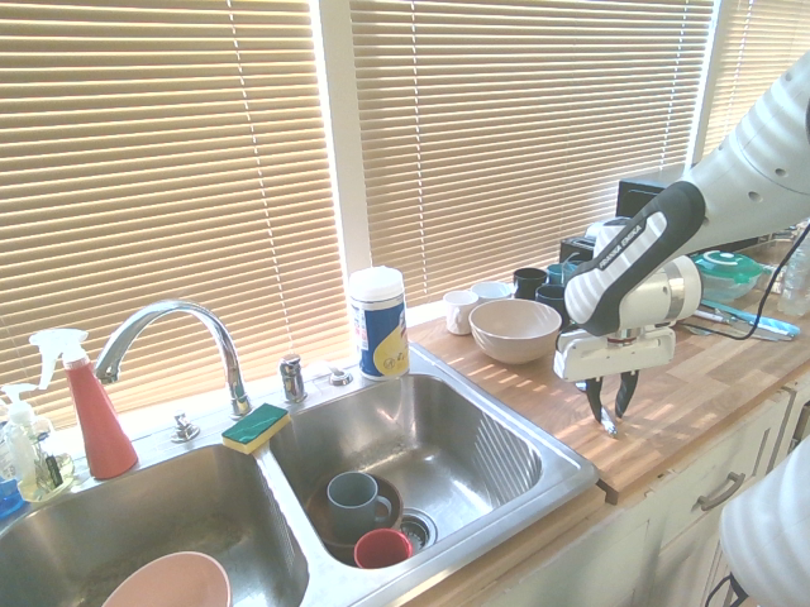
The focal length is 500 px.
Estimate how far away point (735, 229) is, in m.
0.493
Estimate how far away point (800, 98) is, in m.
0.405
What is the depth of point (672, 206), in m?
0.513
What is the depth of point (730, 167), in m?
0.475
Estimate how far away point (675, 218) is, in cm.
51.1
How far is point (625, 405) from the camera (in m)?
0.859
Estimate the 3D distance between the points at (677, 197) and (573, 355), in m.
0.343
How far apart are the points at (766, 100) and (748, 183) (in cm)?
7.1
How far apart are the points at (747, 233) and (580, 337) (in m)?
0.328
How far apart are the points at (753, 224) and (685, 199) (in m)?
0.065
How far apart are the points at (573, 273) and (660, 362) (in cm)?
28.0
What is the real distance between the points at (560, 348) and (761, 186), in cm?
39.6
